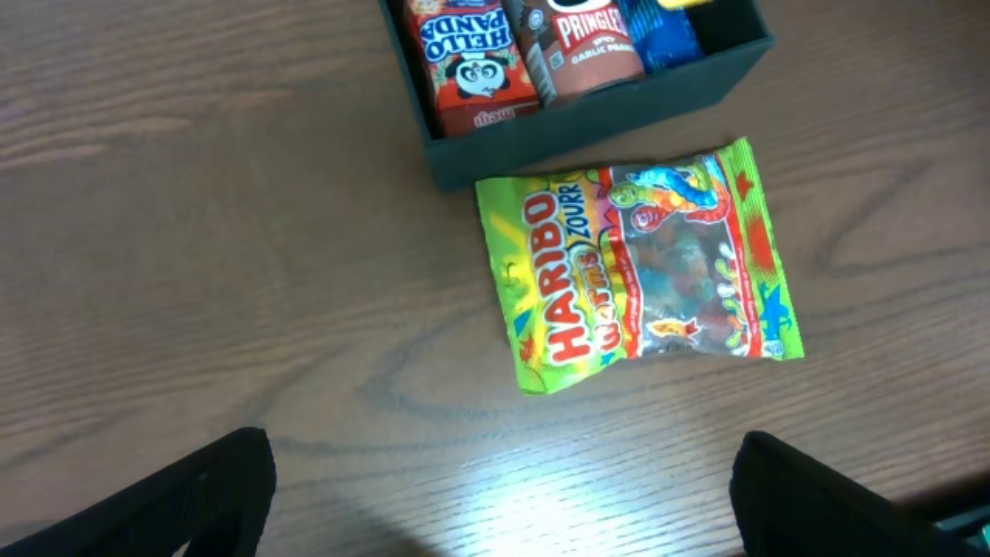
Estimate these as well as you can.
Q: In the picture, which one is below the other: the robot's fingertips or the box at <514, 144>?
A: the robot's fingertips
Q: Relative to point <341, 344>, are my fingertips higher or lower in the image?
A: lower
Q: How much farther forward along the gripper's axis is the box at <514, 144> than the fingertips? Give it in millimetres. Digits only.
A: 224
